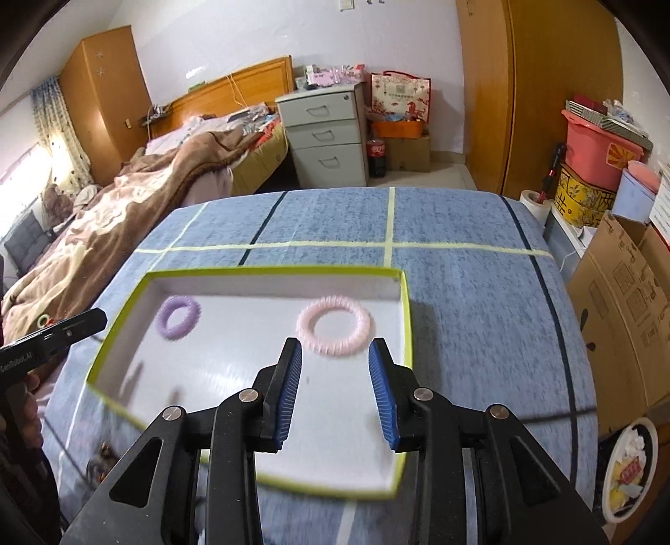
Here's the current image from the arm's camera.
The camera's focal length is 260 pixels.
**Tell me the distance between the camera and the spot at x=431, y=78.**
109.4 cm

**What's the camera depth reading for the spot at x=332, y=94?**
96.2 cm

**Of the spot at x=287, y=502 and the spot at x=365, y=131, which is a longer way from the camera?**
the spot at x=365, y=131

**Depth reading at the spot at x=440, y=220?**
26.2 cm

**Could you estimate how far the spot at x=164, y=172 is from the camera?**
96.1 cm

